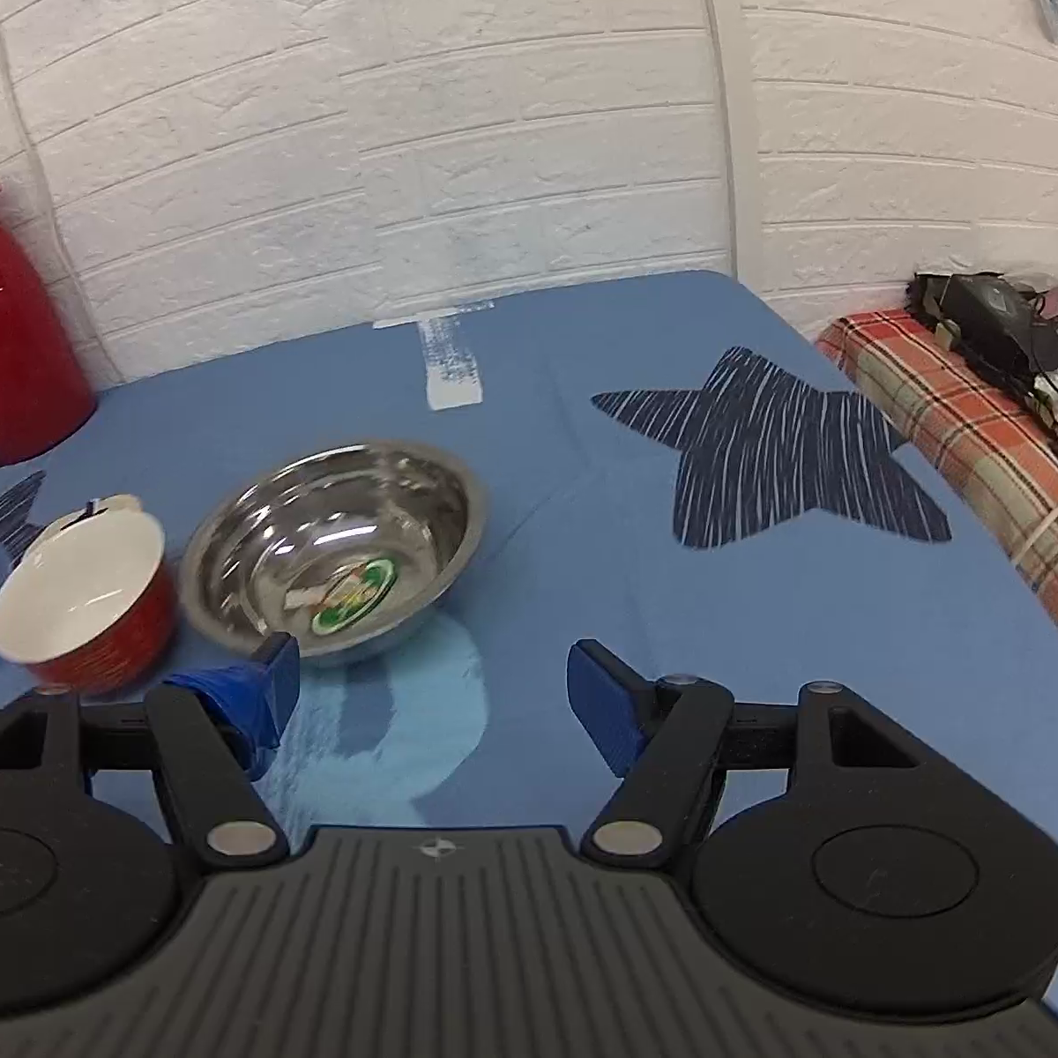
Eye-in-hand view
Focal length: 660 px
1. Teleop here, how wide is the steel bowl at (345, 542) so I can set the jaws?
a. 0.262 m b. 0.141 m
b. 0.141 m
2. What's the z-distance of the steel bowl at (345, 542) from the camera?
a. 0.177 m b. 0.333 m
b. 0.333 m
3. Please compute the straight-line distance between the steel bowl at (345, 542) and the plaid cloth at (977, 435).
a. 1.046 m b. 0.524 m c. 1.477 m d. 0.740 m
b. 0.524 m
